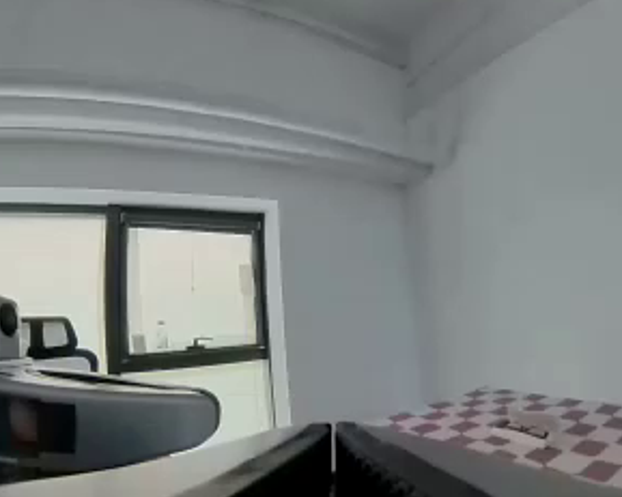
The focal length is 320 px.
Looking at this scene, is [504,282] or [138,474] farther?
[504,282]

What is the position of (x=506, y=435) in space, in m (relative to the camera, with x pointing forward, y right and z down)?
(0.683, 0.505, 0.488)

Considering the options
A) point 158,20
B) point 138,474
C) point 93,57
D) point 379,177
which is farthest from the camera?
point 379,177

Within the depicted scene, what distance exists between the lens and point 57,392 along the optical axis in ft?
0.335

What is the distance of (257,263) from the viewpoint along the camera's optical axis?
2086 millimetres

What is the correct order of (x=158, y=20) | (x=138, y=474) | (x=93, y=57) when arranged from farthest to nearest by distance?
(x=158, y=20), (x=93, y=57), (x=138, y=474)

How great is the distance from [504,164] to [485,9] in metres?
1.179

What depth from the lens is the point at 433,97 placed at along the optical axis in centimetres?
218.3

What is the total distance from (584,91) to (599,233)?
0.712m

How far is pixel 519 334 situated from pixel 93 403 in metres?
1.909

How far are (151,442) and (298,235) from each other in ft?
6.011

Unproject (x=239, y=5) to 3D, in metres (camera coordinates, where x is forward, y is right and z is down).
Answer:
(1.917, -0.501, -1.655)

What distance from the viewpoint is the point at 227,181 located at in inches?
71.14

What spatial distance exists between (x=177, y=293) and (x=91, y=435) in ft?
6.212

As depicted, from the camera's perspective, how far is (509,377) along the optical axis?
1.551m

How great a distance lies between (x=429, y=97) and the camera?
7.331 feet

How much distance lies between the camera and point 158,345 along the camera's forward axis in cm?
174.4

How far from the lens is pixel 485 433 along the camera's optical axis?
0.738 meters

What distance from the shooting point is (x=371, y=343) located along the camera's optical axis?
2.026 metres

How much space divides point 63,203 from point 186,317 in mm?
955

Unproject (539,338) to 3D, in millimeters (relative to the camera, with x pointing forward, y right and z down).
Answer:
(1421, 1183, 466)

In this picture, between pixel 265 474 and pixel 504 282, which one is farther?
pixel 504 282

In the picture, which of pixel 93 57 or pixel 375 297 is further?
pixel 375 297
